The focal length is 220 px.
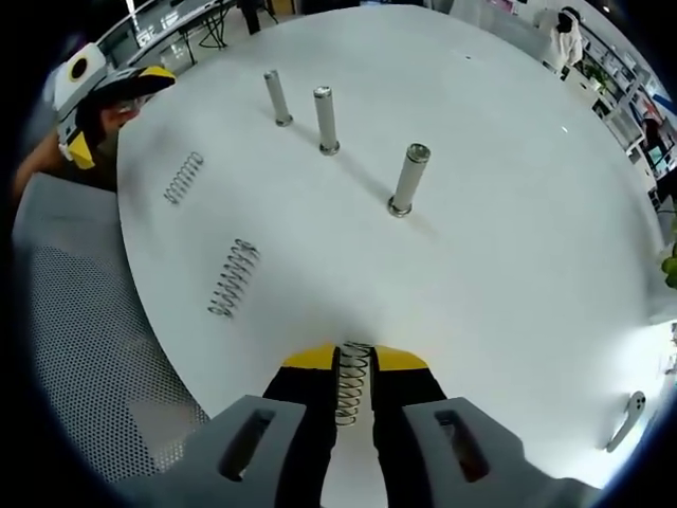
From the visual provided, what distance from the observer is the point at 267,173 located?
0.161 m

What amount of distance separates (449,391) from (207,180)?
0.243 meters

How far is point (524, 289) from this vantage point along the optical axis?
0.413 ft

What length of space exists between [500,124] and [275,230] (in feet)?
0.874

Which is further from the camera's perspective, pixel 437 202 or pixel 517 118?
pixel 517 118

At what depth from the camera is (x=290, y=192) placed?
0.505 ft

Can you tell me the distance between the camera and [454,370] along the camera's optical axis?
0.112 metres

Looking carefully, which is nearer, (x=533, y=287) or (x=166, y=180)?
(x=533, y=287)

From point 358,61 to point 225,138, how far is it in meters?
0.204

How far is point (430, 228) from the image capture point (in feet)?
0.467

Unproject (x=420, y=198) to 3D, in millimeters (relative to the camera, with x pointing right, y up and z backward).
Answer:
(52, 36, -150)

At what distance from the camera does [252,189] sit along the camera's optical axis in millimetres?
156

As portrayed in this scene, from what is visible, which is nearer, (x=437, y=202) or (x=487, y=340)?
(x=487, y=340)

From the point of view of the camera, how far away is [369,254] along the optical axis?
0.452 feet

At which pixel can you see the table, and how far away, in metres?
(508, 212), 0.146 metres

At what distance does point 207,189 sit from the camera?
0.159 m

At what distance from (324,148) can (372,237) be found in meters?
0.083

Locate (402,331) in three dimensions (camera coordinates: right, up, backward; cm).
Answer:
(3.2, -4.8, -12.2)
